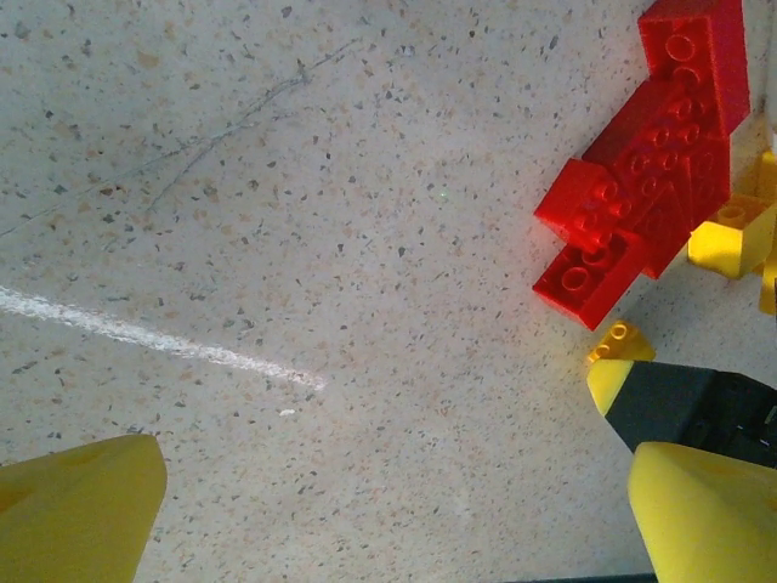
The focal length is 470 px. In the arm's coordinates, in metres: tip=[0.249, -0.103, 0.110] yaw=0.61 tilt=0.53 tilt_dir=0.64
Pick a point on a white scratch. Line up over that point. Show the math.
White scratch: pixel (33, 306)
Spot straight below the gripper: (257, 278)
Error right in the image ≈ -0.067 m
Error up in the image ≈ 0.005 m, ignoring height (the point only appears below the landing spot because of the viewpoint)
Image right, in the arm's axes = (cos(yaw), sin(yaw)) = (cos(0.61), sin(0.61)) = (0.820, 0.573)
Image up, in the arm's axes = (-sin(yaw), cos(yaw)) = (-0.573, 0.820)
Move = error right × image right + error up × image up = -0.067 × (0.820, 0.573) + 0.005 × (-0.573, 0.820) = (-0.058, -0.034) m
Target = tip + move = (0.249, -0.103) + (-0.058, -0.034) = (0.191, -0.137) m
Distance to move = √((-0.058)² + (-0.034)²) = 0.067 m
Lined up before the move (within 0.02 m)? 0.067 ≥ 0.02, so no
